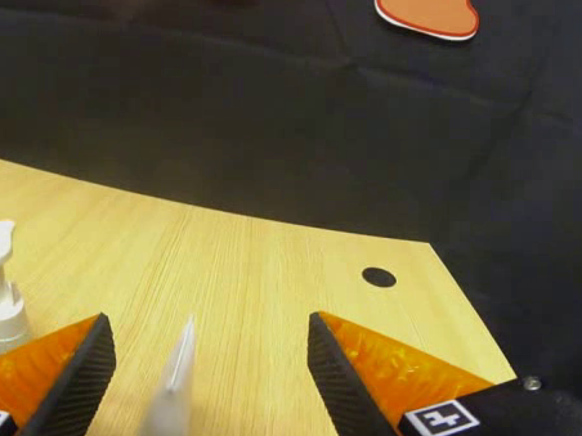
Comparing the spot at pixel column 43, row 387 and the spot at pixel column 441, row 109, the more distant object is the spot at pixel column 441, row 109.
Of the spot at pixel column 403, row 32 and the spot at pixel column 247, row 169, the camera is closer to the spot at pixel column 403, row 32.
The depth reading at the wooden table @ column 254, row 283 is 19.6 inches.
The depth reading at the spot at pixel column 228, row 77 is 19.9 inches.
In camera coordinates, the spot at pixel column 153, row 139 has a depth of 22.1 inches.
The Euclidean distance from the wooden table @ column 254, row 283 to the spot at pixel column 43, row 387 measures 16.1 inches.
